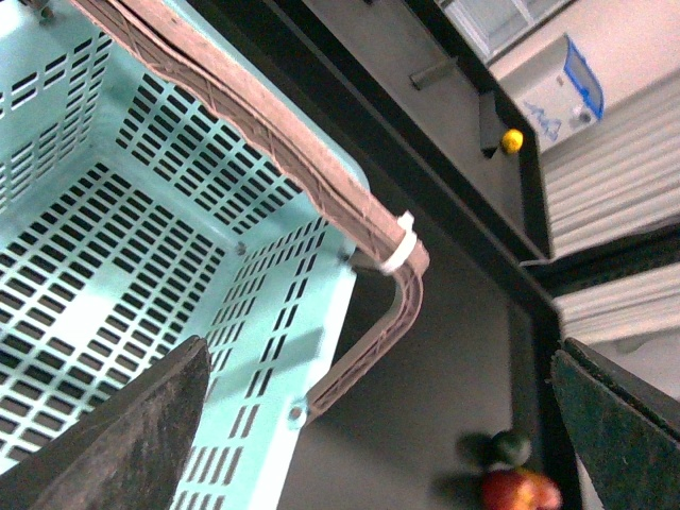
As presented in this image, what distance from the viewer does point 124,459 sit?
0.068 metres

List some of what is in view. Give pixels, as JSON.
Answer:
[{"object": "white tie", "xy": [406, 242]}]

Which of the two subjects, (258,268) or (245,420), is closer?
(245,420)

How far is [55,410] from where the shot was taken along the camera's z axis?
0.354 meters

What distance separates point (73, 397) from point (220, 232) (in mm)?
224

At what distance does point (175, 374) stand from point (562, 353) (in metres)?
0.086

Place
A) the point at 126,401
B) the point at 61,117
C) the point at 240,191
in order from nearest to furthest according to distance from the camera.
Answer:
the point at 126,401 < the point at 61,117 < the point at 240,191

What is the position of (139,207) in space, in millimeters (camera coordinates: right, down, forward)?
(-217, -56, 459)

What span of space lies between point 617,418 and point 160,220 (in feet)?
1.541

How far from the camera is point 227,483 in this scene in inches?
10.37

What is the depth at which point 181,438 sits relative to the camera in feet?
0.286

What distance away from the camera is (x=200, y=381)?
0.096 m

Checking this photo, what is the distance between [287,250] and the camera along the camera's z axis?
442 millimetres

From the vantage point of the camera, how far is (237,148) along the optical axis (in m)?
0.411

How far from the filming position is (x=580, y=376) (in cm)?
9.0

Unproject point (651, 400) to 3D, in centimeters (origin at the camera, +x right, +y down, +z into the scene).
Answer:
(5.8, 2.6, 7.8)

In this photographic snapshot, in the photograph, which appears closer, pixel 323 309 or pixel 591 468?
pixel 591 468

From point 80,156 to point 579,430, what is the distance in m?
0.482
